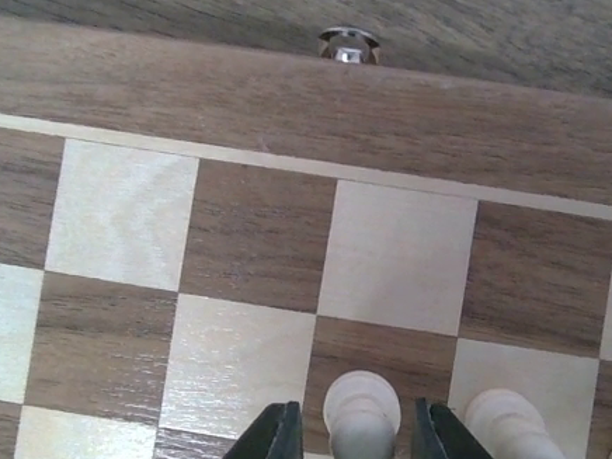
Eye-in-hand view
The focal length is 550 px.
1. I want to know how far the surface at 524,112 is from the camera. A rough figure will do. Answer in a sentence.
Looking through the camera, the surface at 524,112 is about 5 inches away.
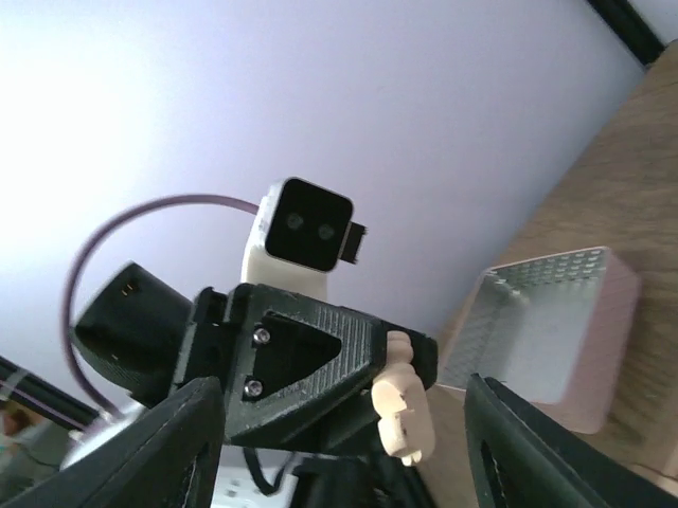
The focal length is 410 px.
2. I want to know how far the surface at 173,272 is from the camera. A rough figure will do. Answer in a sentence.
Looking through the camera, the surface at 173,272 is about 24 inches away.
